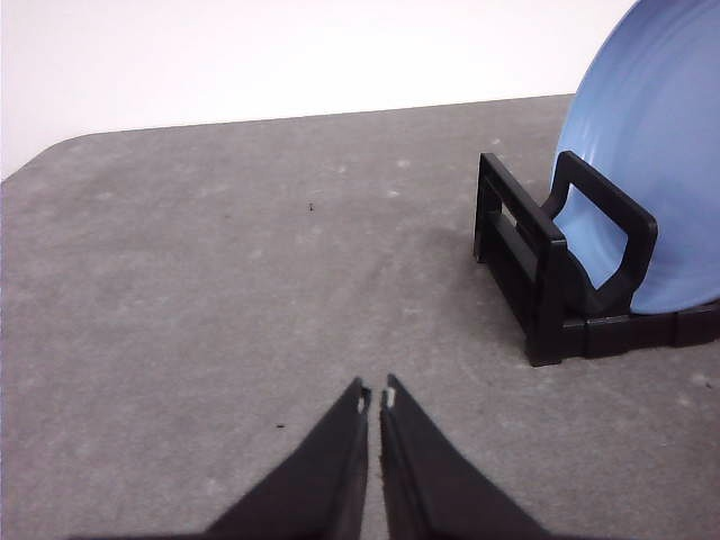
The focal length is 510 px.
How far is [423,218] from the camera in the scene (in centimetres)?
43.5

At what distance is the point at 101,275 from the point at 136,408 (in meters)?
0.158

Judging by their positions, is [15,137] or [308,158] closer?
[308,158]

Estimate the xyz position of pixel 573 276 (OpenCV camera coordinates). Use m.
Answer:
(0.118, 0.004, 0.305)

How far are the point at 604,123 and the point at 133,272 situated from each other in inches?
14.22

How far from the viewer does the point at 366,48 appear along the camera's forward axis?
665 millimetres

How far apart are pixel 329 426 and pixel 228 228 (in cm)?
37.2

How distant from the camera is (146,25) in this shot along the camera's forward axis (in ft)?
2.084

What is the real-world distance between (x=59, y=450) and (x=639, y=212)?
0.315 metres

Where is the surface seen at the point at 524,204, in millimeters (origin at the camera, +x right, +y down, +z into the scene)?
(80, -35, 273)

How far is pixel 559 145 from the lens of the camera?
0.367 m

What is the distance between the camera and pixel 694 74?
0.300m

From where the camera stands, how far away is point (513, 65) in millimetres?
688

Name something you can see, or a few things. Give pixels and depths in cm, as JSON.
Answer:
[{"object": "blue plate", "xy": [664, 145], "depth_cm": 31.3}, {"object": "black dish rack", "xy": [540, 270], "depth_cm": 25.8}]

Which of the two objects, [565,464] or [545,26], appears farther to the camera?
[545,26]

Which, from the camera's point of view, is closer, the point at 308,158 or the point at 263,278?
the point at 263,278

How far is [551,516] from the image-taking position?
0.692 ft

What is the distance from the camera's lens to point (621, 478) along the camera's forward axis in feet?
0.732
